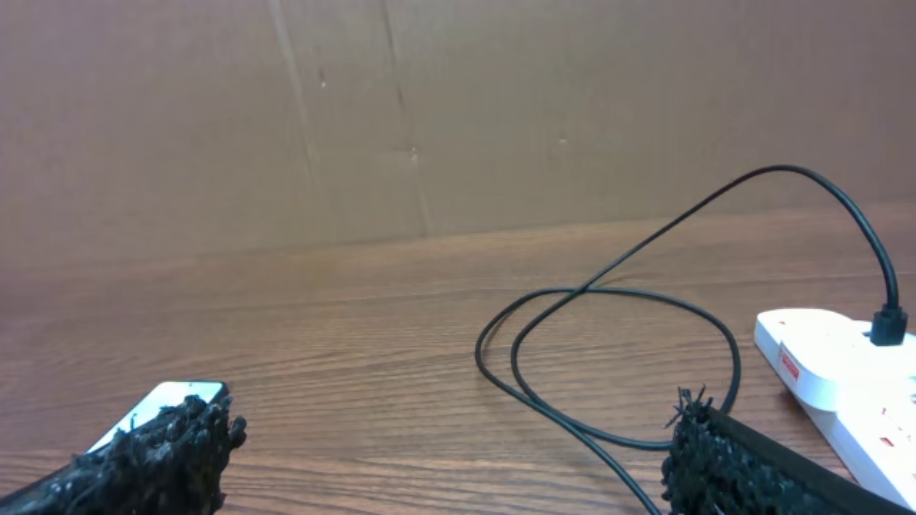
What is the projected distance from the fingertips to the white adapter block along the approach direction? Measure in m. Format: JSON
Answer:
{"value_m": 0.135}
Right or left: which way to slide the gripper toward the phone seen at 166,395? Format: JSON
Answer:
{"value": "left"}
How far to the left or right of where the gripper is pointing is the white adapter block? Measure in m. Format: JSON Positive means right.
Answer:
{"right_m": 0.219}
